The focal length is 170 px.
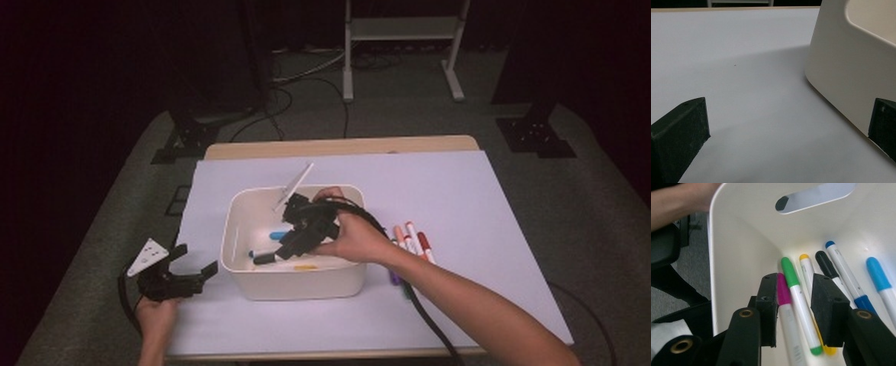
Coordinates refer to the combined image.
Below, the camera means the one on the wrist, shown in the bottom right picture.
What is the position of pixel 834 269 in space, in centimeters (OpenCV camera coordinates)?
(8.2, -0.7, 22.0)

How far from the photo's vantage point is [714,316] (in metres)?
0.090

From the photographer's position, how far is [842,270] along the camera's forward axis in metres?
0.218

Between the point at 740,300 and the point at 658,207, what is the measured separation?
0.243 m

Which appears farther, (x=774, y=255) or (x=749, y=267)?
(x=774, y=255)

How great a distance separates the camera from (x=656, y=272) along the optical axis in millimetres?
346

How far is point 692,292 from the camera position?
489mm

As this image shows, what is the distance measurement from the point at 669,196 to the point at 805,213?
222 mm

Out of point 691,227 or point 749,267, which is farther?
point 691,227

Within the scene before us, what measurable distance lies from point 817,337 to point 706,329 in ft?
0.827

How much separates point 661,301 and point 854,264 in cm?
118.9

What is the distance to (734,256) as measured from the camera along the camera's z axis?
0.468 ft

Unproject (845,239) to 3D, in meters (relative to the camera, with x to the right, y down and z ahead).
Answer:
(0.102, -0.051, 0.233)

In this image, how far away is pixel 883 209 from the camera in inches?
7.14

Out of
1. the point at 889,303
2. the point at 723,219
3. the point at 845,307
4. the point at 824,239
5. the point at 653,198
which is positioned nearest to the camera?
the point at 845,307

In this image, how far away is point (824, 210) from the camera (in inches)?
7.44

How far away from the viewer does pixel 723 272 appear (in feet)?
0.382
